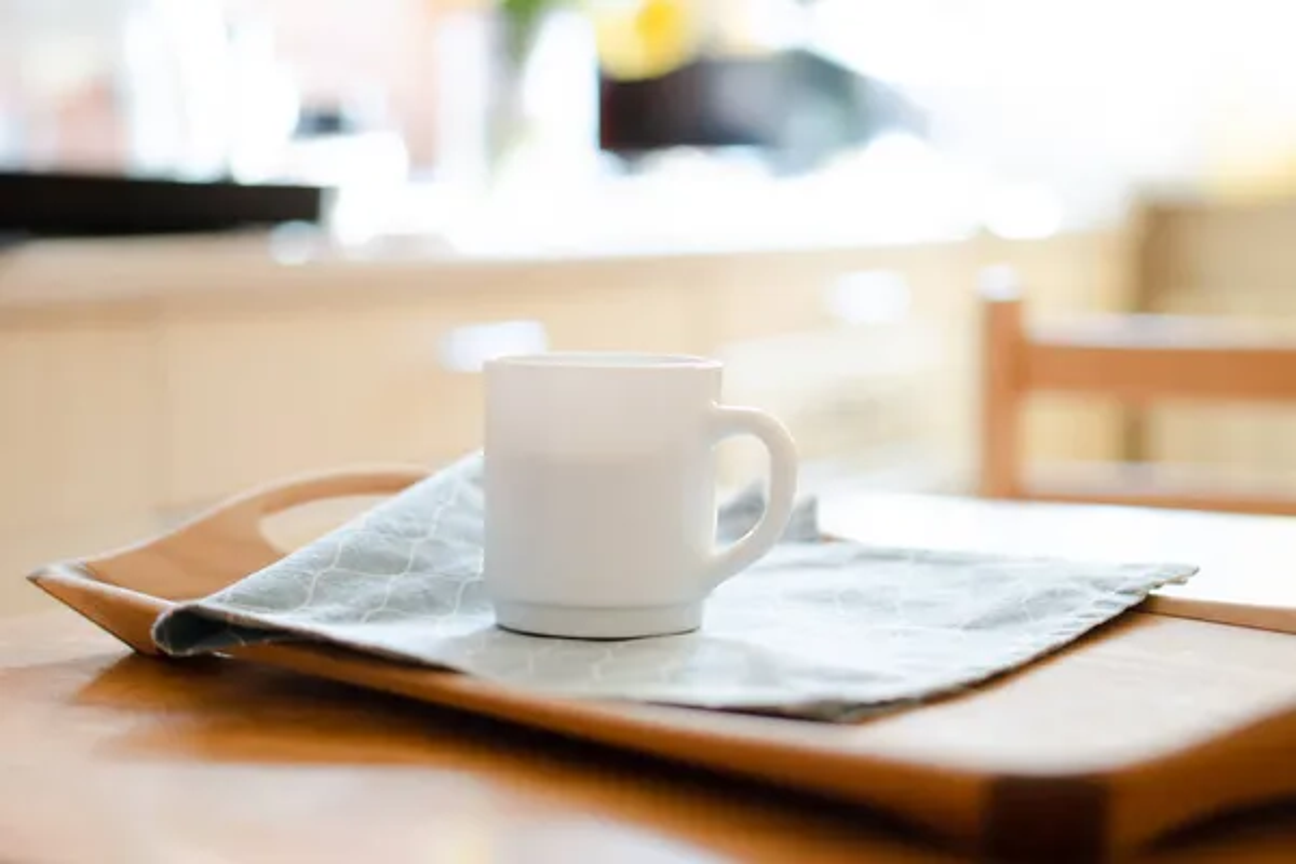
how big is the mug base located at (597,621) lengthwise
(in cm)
7.1 cm
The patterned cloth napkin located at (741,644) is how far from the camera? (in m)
0.943 m
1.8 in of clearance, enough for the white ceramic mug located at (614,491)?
No
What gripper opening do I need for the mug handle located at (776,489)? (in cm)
3.5 cm
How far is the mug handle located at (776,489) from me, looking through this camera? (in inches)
39.0 in
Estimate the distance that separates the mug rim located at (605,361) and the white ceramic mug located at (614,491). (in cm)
7.8 cm
